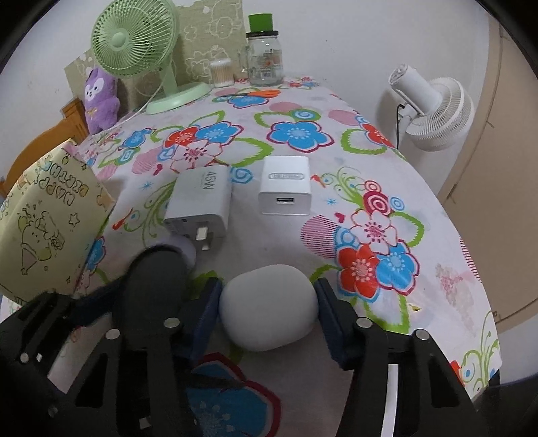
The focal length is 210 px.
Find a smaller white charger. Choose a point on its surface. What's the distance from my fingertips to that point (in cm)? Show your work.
Where the fingertips would meet: at (268, 287), depth ~ 12.9 cm
Smaller white charger: at (284, 190), depth ~ 14.3 cm
Forward = object depth - fingertip depth = 14.3 - 12.9 = 1.4 cm
Right of the fingertips ~ 1.1 cm
Down from the fingertips ~ -6.5 cm
Distance = sqrt(forward**2 + right**2 + down**2) = sqrt(1.4**2 + 1.1**2 + (-6.5)**2) = 6.7 cm
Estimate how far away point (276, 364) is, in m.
0.098
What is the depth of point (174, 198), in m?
0.145
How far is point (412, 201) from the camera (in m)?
0.160
